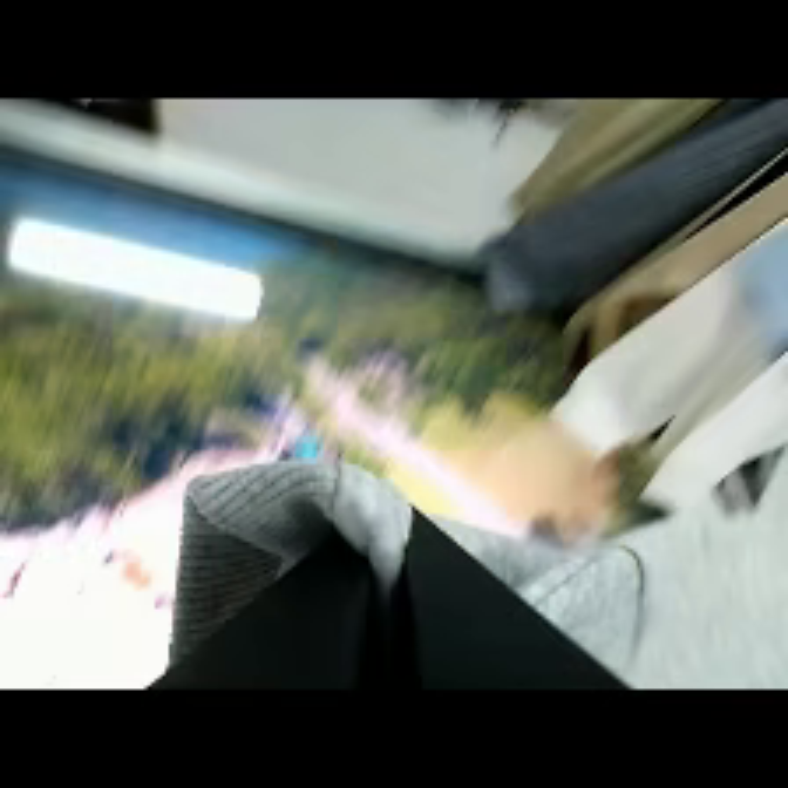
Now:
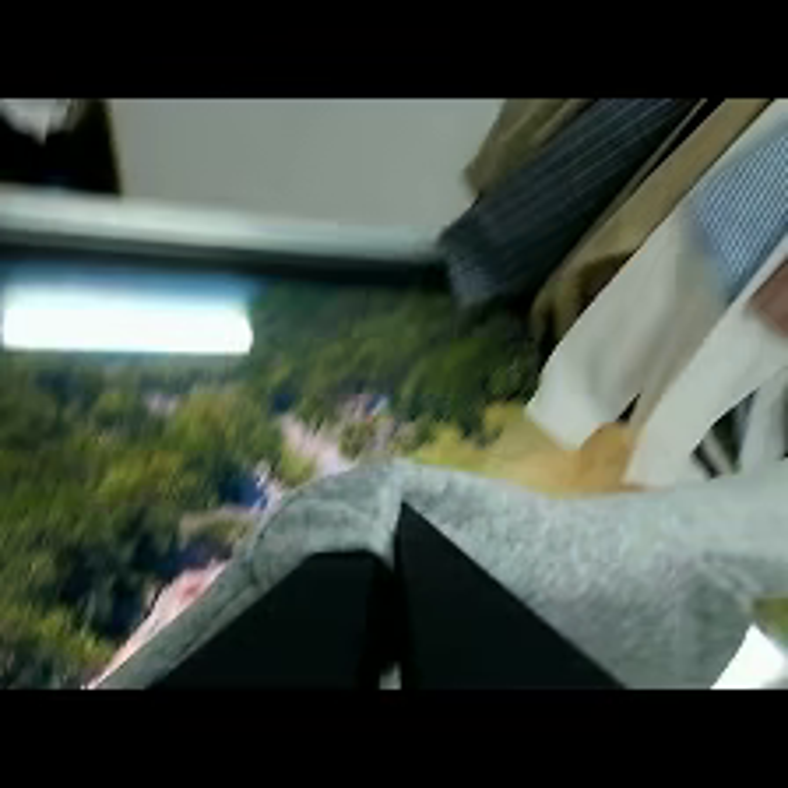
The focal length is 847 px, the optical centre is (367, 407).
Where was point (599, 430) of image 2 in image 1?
[625, 441]
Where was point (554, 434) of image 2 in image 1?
[578, 438]
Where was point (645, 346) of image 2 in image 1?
[692, 372]
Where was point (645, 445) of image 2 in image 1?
[666, 471]
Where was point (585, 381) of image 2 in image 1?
[622, 393]
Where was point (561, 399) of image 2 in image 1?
[593, 405]
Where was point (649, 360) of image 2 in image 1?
[692, 387]
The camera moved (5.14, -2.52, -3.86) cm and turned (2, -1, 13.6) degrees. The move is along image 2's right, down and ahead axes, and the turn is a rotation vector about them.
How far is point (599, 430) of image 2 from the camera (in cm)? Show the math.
Same point in image 1: (625, 441)
Lens distortion: small
With the camera's turn undone = (625, 441) rotated by (-2, 1, -13.6) degrees = (646, 407)
Disparity in x = 646 - 599 = 47 px
Pixels from centre = 646 - 367 = 279 px
Depth = (focal length * move right - pixels from centre * move ahead) / disparity = (847 * 5.14 - 279 * (-3.86)) / 47 = (4353.58 - (-1076.94)) / 47 = 5430.52 / 47 = 115.5 cm
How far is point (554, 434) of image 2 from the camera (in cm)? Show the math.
Same point in image 1: (578, 438)
Lens distortion: small
With the camera's turn undone = (578, 438) rotated by (-2, 1, -13.6) degrees = (599, 415)
Disparity in x = 599 - 554 = 45 px
Pixels from centre = 599 - 367 = 232 px
Depth = (focal length * move right - pixels from centre * move ahead) / disparity = (847 * 5.14 - 232 * (-3.86)) / 45 = (4353.58 - (-895.52)) / 45 = 5249.1 / 45 = 116.6 cm
